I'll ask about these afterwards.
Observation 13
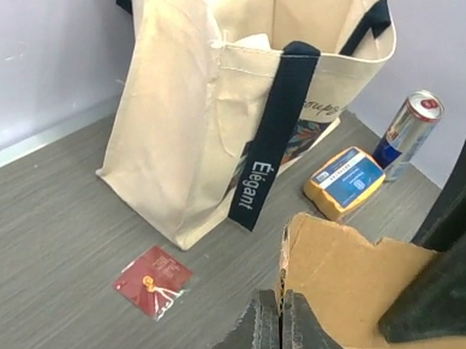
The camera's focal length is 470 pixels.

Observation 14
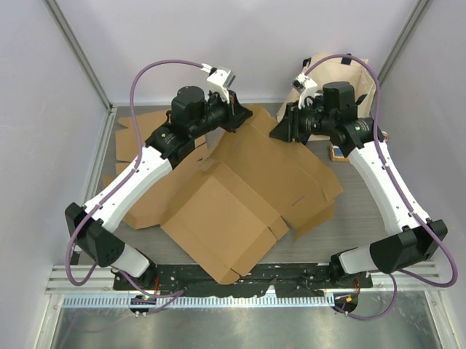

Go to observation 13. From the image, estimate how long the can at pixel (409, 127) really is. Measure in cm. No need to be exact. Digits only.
12

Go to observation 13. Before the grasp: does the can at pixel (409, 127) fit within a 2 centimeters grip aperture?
No

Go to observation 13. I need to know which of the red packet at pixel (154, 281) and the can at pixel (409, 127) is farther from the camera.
can

